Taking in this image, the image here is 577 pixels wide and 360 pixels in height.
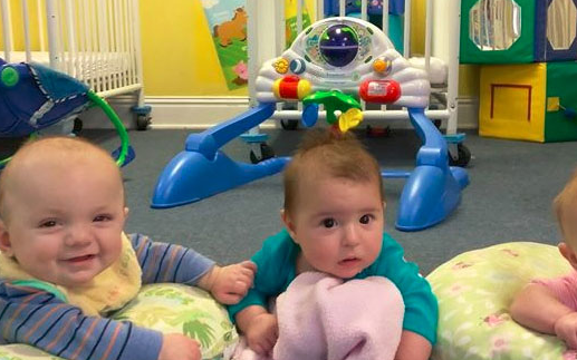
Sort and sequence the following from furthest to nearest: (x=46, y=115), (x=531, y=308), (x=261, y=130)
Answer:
(x=261, y=130) > (x=46, y=115) > (x=531, y=308)

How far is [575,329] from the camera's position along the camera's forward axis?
80cm

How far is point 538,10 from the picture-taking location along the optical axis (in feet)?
9.10

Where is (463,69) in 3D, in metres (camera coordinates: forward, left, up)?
(3.23, -0.71, 0.45)

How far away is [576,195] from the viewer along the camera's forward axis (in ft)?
2.67

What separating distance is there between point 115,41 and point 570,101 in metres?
1.70

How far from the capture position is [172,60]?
3324mm

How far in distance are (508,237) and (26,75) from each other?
1.19 meters

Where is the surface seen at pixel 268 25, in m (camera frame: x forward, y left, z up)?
(2.56, 0.06, 0.49)

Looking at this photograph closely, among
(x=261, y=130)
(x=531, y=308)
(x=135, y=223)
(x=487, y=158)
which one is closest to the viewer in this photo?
(x=531, y=308)

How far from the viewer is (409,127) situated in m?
3.27

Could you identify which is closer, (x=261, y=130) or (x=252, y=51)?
(x=252, y=51)

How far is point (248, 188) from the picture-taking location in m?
2.10

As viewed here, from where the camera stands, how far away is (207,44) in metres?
3.26

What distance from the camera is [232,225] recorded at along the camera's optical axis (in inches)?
66.8

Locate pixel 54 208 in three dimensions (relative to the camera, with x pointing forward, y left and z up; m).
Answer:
(0.82, 0.23, -0.03)

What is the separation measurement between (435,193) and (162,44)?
191 cm

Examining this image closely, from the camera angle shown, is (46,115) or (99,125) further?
(99,125)

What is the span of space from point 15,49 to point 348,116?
6.59 ft

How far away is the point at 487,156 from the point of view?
2.58 m

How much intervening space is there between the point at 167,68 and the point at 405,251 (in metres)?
2.08

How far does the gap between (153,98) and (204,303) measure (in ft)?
8.13

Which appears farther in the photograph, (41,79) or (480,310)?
(41,79)
